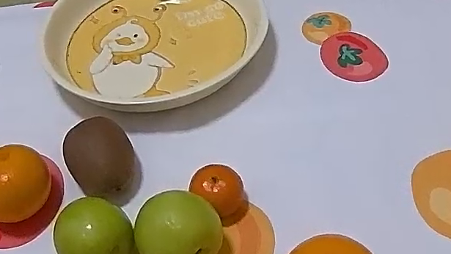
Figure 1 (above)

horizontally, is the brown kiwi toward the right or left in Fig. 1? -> Left
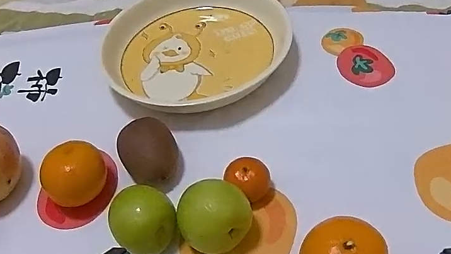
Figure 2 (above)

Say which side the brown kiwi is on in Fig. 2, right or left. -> Left
